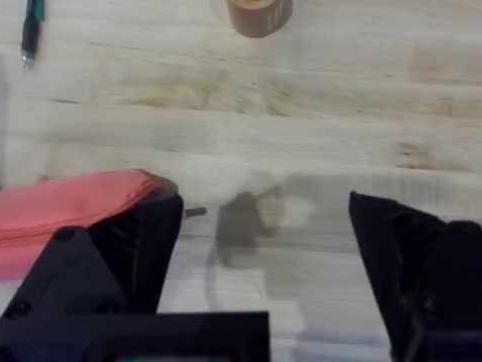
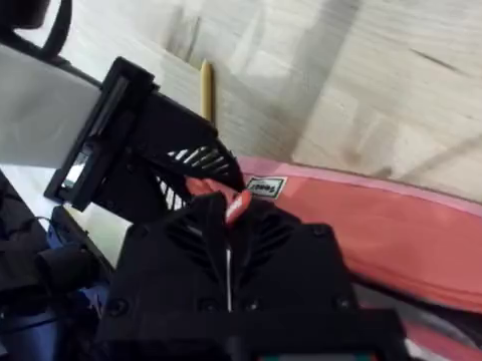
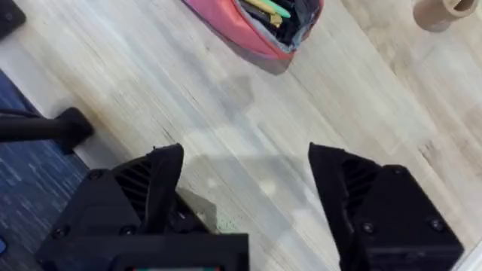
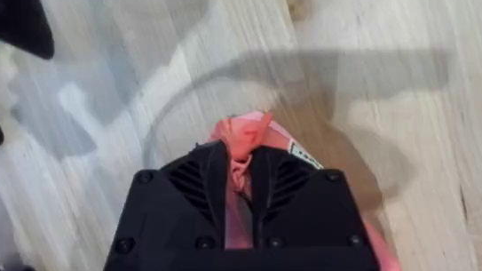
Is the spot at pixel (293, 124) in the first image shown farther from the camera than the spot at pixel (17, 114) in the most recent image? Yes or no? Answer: yes
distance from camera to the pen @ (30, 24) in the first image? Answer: about 402 mm
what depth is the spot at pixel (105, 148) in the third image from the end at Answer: about 226 mm
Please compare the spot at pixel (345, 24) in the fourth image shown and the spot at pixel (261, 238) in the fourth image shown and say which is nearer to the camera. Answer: the spot at pixel (261, 238) in the fourth image shown
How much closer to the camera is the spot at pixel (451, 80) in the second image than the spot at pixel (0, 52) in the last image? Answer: 46 mm
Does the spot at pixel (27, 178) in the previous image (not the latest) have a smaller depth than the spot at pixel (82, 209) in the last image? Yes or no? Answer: no
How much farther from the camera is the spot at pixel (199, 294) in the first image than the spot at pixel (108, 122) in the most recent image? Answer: 85 mm
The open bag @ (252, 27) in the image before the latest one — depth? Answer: about 341 mm
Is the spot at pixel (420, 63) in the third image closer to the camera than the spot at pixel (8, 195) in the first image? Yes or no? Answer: no
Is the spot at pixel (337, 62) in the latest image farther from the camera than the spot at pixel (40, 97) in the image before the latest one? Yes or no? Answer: no
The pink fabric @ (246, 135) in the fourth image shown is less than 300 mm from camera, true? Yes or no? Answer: yes
